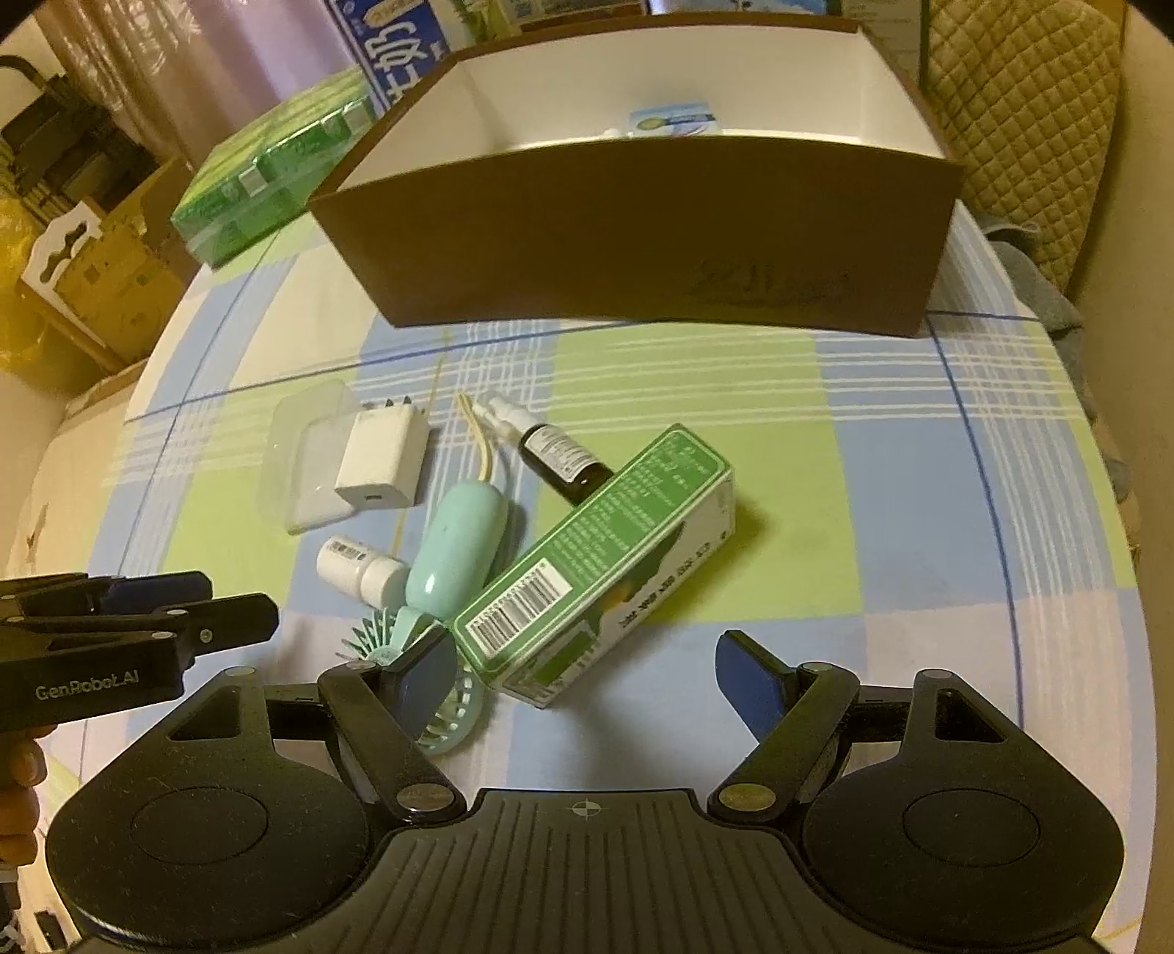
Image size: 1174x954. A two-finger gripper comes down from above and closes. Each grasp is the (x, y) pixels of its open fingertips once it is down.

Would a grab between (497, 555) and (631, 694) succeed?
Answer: Yes

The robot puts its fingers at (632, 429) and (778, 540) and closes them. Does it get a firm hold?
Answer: No

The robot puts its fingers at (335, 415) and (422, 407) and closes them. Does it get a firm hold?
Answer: No

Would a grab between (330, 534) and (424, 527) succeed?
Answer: No

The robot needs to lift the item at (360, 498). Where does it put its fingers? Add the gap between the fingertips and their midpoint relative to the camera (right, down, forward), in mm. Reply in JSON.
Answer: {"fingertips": [[332, 503], [446, 415]], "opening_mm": 84, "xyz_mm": [-111, -28, 293]}

